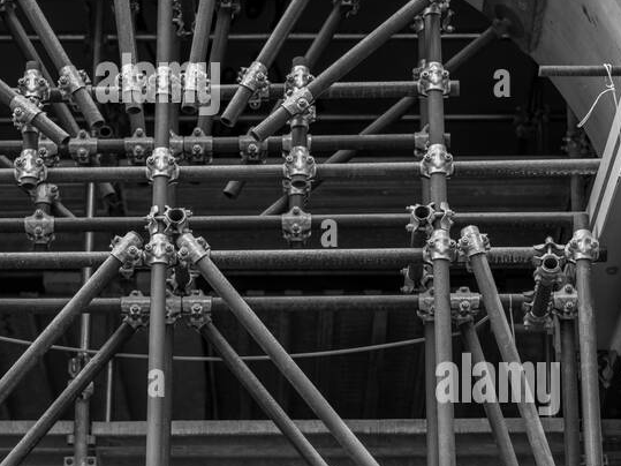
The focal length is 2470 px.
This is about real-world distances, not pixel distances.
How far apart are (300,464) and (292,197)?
5.17 ft

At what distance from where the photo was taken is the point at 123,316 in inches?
505

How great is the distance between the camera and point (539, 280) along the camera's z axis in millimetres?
12835

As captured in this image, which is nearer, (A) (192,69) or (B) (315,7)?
(A) (192,69)

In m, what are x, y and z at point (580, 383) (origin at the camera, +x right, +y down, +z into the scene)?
(1.43, 0.80, 13.26)

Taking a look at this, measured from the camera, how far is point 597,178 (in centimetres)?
1286

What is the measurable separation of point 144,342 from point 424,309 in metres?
4.85

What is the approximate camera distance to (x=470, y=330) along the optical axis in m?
13.1

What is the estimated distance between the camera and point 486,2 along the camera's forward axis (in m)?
14.6

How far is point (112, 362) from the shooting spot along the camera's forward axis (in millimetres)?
14120

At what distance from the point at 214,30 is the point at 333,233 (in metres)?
2.00

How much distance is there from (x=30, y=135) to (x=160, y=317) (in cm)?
148

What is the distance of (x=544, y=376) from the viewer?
1472 centimetres

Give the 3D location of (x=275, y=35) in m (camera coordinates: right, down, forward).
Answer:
(-0.19, -1.08, 13.43)

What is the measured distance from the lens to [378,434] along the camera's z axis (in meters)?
13.5

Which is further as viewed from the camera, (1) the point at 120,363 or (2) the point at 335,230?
(1) the point at 120,363

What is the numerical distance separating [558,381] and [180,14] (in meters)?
3.20

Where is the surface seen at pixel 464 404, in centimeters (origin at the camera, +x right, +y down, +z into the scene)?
(104, 116, 1686)

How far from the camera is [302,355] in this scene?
1393 cm

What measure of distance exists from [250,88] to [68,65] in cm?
101

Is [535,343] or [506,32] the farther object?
[535,343]
